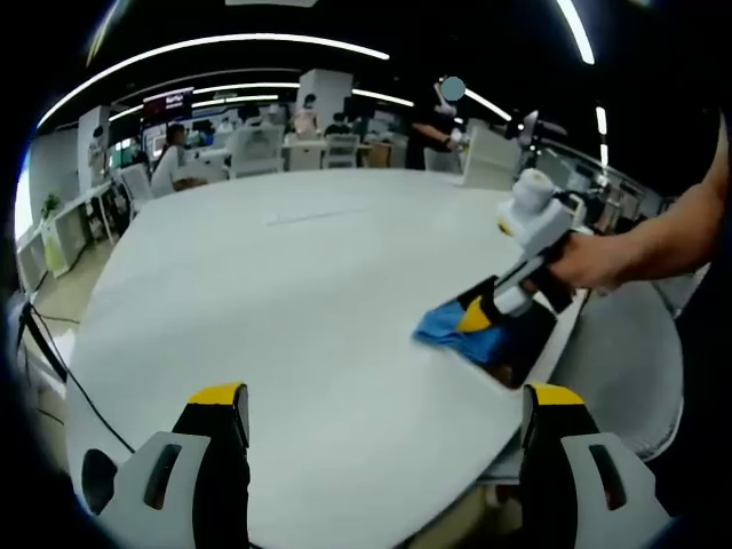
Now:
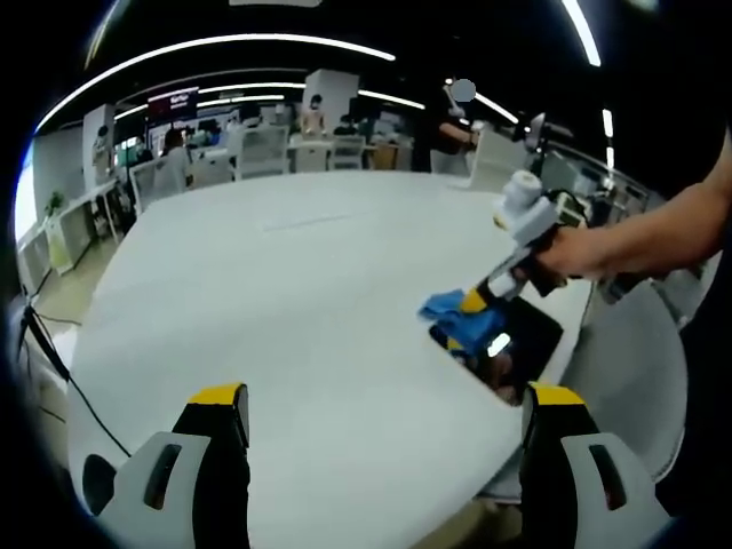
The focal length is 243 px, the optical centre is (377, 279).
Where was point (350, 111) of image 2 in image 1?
[344, 110]
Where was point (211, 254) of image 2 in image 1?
[209, 250]
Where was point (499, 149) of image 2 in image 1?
[492, 147]
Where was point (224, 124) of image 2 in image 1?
[218, 124]
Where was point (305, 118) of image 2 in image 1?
[299, 118]
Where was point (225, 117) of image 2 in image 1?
[219, 117]
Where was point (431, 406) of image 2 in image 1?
[431, 392]
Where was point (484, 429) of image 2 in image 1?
[484, 414]
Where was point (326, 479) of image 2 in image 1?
[329, 466]
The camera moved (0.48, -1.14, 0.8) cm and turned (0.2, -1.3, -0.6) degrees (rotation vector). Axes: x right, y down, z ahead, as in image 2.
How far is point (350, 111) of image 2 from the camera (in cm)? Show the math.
In image 1: (344, 110)
Lens distortion: too large to triangulate
Depth ≈ 363.6 cm
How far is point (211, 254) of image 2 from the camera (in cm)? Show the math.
In image 1: (209, 250)
Lens distortion: too large to triangulate
Depth ≈ 40.4 cm
